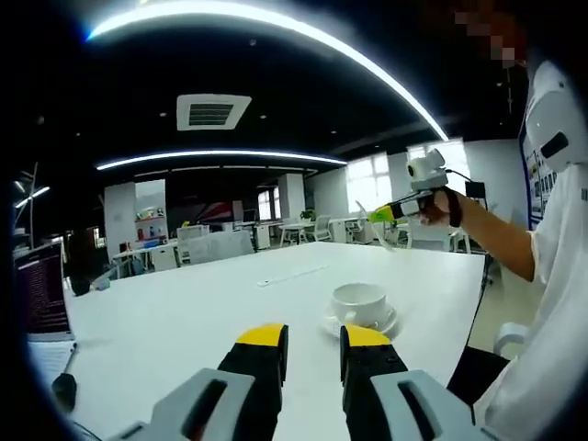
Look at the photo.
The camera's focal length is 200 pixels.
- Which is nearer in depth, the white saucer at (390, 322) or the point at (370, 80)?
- the white saucer at (390, 322)
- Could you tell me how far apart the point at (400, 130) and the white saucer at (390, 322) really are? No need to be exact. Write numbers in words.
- fourteen feet
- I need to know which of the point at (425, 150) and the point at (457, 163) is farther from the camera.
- the point at (425, 150)
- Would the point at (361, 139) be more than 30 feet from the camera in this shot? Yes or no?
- no
